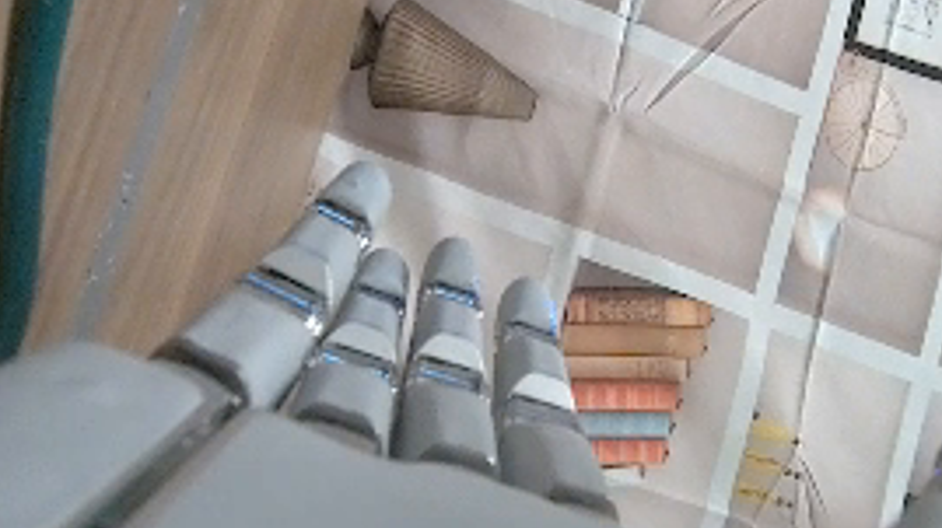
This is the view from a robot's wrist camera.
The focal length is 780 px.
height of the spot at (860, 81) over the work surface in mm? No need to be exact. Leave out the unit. 369
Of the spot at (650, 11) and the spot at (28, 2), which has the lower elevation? spot at (28, 2)
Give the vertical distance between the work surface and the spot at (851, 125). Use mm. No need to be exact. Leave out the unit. 371
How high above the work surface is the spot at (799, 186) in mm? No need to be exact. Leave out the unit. 343
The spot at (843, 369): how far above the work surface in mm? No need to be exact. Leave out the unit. 412
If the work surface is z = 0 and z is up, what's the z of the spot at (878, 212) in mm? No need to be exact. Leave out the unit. 408
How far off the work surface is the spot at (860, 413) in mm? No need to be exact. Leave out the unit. 434
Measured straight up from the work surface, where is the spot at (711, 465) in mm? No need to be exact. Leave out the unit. 332
